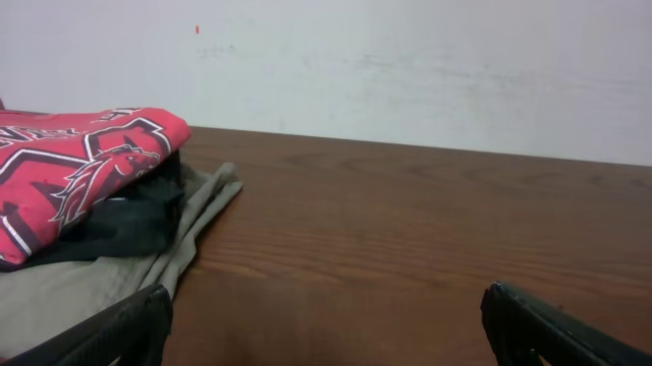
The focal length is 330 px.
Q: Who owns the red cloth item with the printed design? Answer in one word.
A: Unknown
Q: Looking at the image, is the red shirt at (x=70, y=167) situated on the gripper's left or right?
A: left
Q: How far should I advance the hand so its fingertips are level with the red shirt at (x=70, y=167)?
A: about 15.2 cm
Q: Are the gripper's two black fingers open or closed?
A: Open, set wide apart
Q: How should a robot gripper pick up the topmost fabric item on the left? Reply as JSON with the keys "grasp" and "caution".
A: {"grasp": "pinch a fold of the top fabric and lift slowly", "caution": "avoid catching the cloth layers underneath"}
